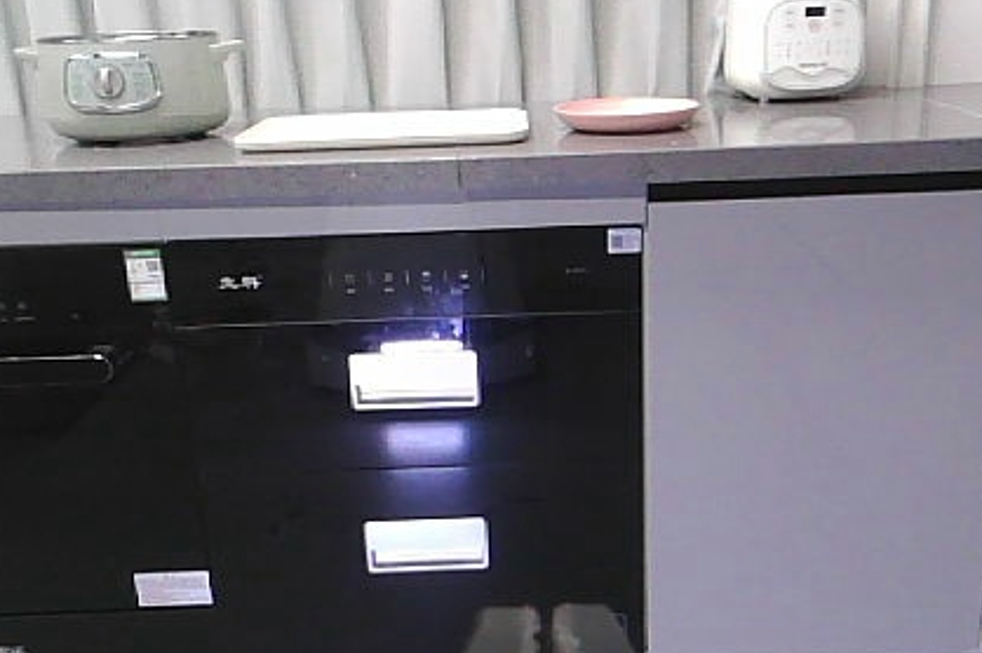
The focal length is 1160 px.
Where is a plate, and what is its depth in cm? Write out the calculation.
Position in the image: (597, 116)
Edge pixels: (560, 115), (691, 115)
Apparent size = 691 - 560 = 131 px
Actual size: about 17.7 cm
Depth = focal length * actual size / apparent size = 1160 * 17.7 / 131 = 156.7 cm
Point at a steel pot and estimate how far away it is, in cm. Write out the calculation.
Position in the image: (106, 85)
Edge pixels: (129, 31), (129, 139)
Apparent size = 139 - 31 = 108 px
Actual size: about 13.7 cm
Depth = focal length * actual size / apparent size = 1160 * 13.7 / 108 = 147.1 cm
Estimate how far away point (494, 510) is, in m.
1.554
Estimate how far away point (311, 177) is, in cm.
138.3
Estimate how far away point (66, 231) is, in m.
1.412
